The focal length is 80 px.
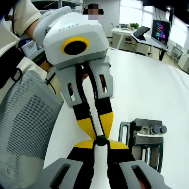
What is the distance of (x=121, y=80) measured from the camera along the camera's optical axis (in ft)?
1.025

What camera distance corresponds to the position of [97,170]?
0.133 meters

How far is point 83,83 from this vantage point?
314 mm

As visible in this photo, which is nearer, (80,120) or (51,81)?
(80,120)

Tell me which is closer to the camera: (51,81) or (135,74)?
(135,74)

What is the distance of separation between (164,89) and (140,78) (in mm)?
124

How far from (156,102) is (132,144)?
18.5 centimetres

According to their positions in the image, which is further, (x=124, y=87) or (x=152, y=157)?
(x=124, y=87)

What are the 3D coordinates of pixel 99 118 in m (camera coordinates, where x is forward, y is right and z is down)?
(0.118, 0.007, 0.035)

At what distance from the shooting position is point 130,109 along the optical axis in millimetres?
231

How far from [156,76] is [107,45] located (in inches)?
15.06

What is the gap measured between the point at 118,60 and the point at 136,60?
0.126 metres

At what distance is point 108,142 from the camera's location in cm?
9.8

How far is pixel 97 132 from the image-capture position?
19.7 centimetres

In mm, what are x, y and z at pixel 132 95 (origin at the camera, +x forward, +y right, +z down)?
(264, 128, 2)

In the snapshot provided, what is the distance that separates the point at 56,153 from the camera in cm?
16.3

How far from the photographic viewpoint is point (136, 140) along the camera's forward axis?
0.137 meters

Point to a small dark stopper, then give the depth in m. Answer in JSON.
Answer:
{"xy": [100, 140], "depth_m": 0.111}
